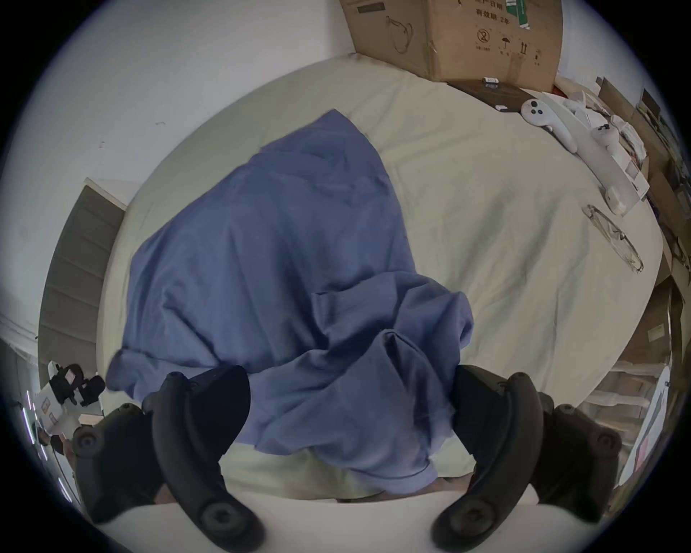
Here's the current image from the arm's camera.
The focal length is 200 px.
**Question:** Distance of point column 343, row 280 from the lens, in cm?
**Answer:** 18.0 cm.

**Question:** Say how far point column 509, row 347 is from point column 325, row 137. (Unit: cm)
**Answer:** 34.1 cm.

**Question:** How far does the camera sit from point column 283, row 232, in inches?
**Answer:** 8.4 in.

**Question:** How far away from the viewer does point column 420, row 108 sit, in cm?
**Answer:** 25.2 cm.

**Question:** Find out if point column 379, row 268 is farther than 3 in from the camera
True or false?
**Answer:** True.

